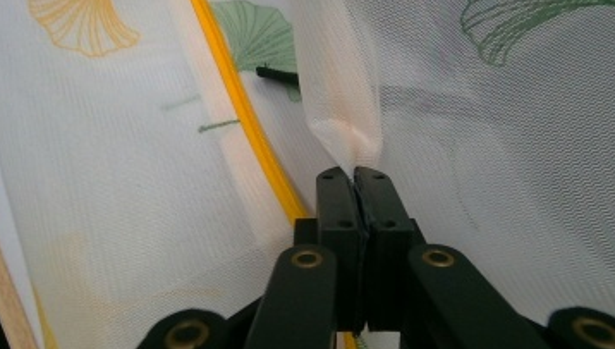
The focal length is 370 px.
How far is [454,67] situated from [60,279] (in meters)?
0.163

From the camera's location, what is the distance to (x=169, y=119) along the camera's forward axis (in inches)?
5.35

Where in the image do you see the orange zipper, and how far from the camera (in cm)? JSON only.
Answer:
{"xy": [239, 107], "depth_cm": 14.1}

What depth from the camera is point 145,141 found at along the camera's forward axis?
0.132 meters

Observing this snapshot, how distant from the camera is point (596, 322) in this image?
0.055 metres

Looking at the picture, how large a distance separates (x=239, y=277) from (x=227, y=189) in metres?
0.030

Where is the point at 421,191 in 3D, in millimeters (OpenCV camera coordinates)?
(42, 6, 135)

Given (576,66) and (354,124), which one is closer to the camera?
(354,124)

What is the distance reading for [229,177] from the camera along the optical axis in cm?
13.4

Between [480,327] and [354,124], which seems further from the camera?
[354,124]

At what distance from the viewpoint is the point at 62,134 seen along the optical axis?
129 mm

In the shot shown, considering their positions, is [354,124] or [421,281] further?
[354,124]

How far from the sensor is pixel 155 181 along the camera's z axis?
0.425 ft

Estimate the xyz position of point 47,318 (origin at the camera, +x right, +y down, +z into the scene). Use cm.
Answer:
(-7.9, 4.4, 11.5)

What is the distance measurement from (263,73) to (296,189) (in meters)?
0.048

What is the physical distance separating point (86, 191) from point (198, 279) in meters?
0.047

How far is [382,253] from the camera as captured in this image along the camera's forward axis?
7.7 cm

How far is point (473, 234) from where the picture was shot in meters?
0.137
